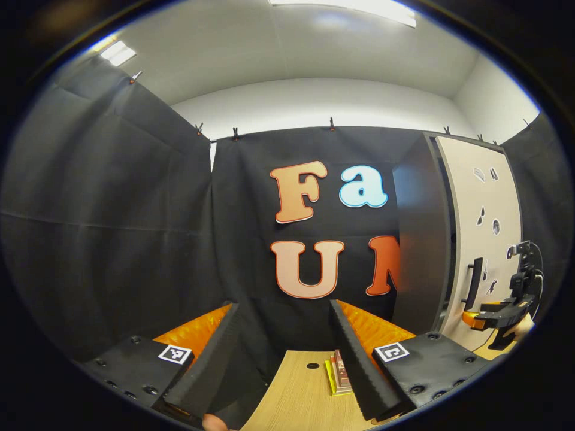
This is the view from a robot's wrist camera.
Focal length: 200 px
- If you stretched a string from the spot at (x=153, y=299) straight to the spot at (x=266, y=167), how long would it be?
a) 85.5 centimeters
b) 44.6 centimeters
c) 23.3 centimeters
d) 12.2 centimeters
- a
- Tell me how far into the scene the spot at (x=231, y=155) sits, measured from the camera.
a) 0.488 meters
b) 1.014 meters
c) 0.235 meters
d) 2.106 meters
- b
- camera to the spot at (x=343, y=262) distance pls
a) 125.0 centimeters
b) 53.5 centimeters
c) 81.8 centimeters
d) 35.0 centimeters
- c
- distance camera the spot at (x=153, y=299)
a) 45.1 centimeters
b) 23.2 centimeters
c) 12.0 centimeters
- a
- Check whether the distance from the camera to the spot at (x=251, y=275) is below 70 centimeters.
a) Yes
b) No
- b
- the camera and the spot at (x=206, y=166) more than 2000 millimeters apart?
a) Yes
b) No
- b
